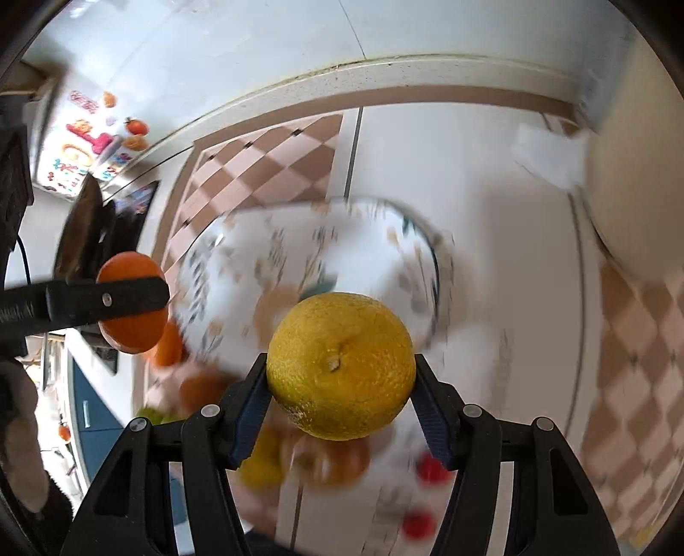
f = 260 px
[request] If a ripple spread out evenly in all directions from the camera, which object would it pass second, the big yellow fruit seen at <340, 365> or the red cherry tomato seen at <431, 471>?
[reply] the red cherry tomato
[request] If a level laser beam moves downward across the image from its top, which of the red cherry tomato seen at <431, 471> or the big yellow fruit seen at <340, 365> does it cross first?
[reply] the big yellow fruit
[request] If a sensor reports each object's distance from the lens in meters, which reading would be higher, the red cherry tomato seen at <431, 471> or the big yellow fruit seen at <340, 365>?
[reply] the red cherry tomato
